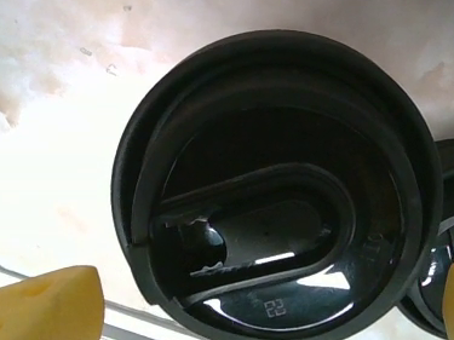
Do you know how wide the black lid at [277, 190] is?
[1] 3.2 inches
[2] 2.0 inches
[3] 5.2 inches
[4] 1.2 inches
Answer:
1
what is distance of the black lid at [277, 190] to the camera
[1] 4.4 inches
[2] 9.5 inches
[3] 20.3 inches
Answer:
1
